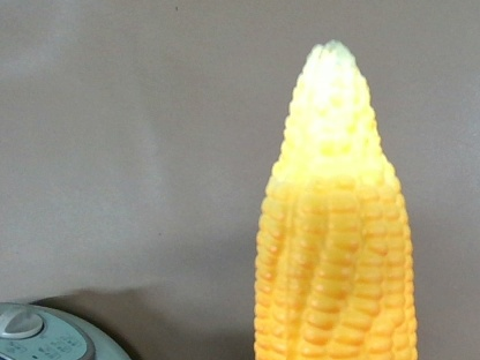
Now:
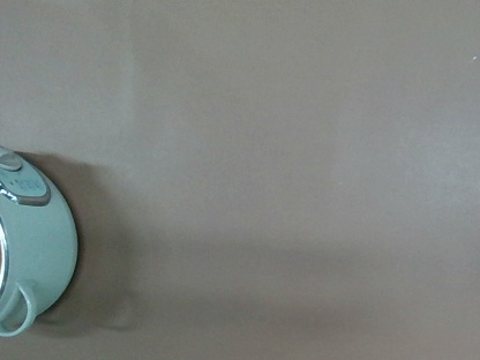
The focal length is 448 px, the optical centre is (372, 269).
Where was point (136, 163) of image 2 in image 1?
[192, 269]
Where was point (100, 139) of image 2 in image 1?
[136, 250]
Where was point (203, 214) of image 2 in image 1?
hidden
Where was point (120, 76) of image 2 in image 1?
[137, 157]
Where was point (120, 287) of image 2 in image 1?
out of view
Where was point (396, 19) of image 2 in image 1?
out of view
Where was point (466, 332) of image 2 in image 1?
out of view
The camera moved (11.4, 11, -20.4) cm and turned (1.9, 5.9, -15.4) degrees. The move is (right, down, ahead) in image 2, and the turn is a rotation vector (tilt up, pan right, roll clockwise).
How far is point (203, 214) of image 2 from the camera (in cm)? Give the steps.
Same point in image 1: hidden, so can't triangulate
Depth ≈ 62.3 cm
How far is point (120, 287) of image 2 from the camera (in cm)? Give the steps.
Same point in image 1: out of view, so can't triangulate
Depth ≈ 64.8 cm
